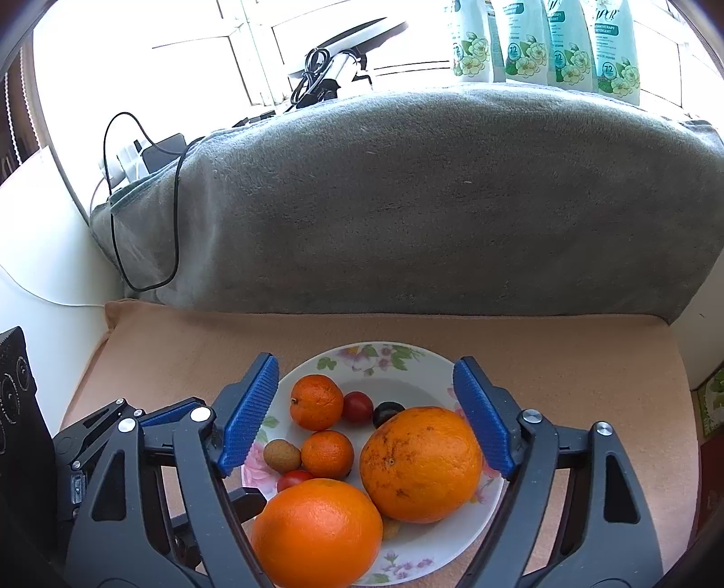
What's the as-the-crow-flies distance from the speckled orange near 421,462 to the larger mandarin near 317,403, in centimeters?
Around 8.0 cm
depth from camera for the grey blanket near 430,199
(Unit: centimeters)
Around 15.4 cm
What's the spatial distance between the point at 525,183 and the smaller mandarin near 327,453, in centimeters?
Around 20.0 cm
In this picture, how far from the camera is the larger mandarin near 317,403, in centimeters?
Around 16.7 cm
Which has the larger depth value, the smaller mandarin near 327,453 or the speckled orange near 421,462?
The smaller mandarin
